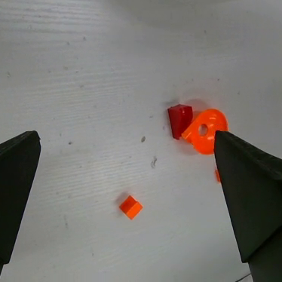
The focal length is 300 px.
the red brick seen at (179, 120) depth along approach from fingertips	0.086 m.
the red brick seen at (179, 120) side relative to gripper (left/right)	Right.
